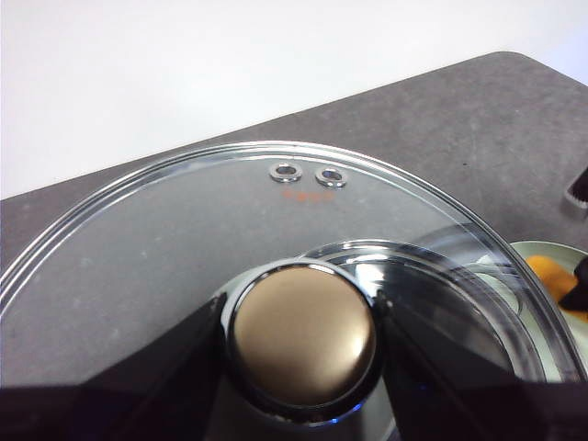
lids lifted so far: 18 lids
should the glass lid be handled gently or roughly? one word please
gently
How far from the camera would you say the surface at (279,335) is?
10.3 cm
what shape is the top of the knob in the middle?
round, like a disc
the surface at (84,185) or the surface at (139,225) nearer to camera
The surface at (139,225)
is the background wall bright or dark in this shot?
it's very bright, close to plain white.
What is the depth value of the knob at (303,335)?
10.3 cm
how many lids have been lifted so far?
18 lids
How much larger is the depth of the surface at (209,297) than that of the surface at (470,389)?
8.1 cm
